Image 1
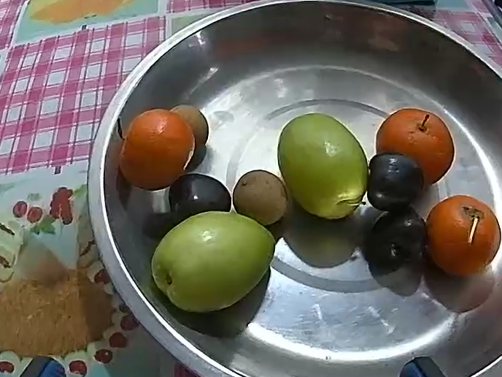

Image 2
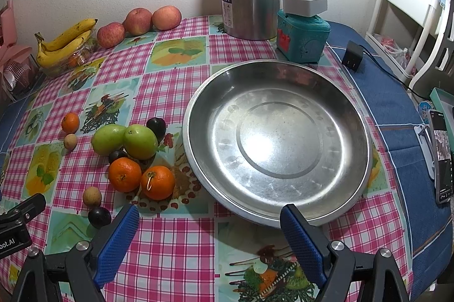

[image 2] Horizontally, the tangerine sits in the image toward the left.
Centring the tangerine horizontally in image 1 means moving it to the right.
